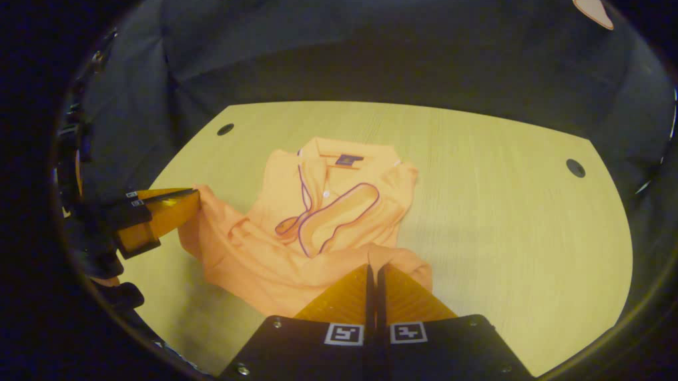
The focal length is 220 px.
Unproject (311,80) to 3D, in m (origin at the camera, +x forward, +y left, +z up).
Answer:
(0.531, 0.089, 0.349)

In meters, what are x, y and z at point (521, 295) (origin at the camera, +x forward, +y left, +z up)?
(0.153, -0.205, -0.150)

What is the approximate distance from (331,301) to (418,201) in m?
0.222

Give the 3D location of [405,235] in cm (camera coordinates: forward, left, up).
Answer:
(25.1, -8.1, -6.4)

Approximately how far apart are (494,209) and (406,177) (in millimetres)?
143

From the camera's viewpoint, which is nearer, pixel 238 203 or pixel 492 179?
pixel 492 179

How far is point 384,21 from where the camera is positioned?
32.9cm

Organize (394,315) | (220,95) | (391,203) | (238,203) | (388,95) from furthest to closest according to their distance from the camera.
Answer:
(220,95) > (388,95) > (238,203) > (391,203) > (394,315)

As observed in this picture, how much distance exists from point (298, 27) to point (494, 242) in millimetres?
666

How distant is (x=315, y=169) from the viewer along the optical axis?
1.092 ft

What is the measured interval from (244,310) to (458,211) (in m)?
0.318

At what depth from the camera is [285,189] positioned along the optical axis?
324 millimetres

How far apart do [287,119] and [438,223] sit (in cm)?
45.5

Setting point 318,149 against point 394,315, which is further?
point 318,149

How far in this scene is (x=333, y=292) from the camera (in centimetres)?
10.8

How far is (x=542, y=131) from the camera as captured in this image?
0.333 m

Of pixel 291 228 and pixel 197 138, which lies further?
pixel 197 138

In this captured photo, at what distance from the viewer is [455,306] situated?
0.175 metres

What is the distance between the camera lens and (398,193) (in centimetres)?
26.3

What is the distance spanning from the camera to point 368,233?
0.240 meters

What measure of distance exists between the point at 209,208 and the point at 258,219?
81 mm

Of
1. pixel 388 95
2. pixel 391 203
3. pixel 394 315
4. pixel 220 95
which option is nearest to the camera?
pixel 394 315

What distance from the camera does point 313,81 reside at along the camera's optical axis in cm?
53.5
